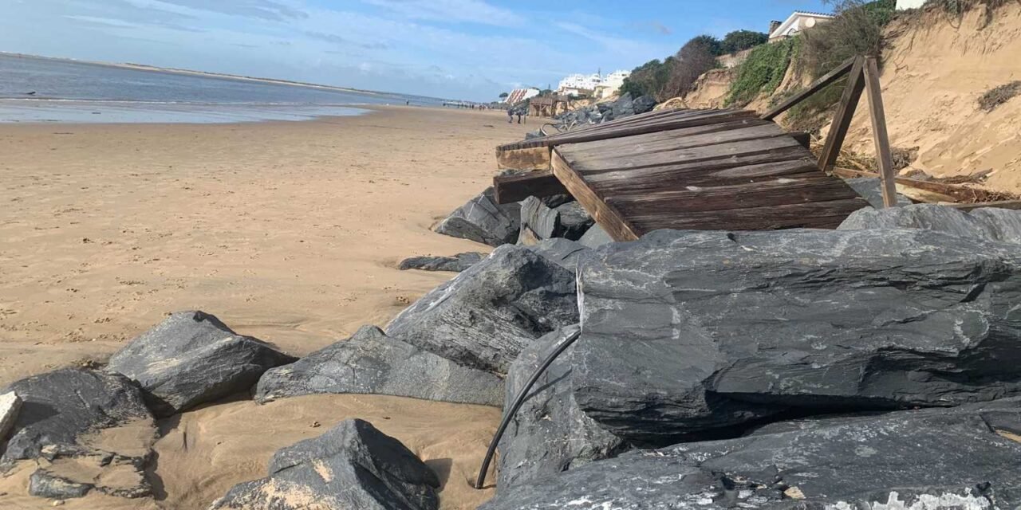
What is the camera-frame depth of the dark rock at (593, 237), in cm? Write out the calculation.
Edge pixels: (592, 225), (611, 242)
Real size across the line of sight ≈ 23.1 cm
Size in pixels = sqrt((611 - 592)^2 + (242 - 225)^2) = 25 px
Focal length ≈ 710 px
Depth = focal length * real size / size in pixels = 710 * 23.1 / 25 = 656.0 cm
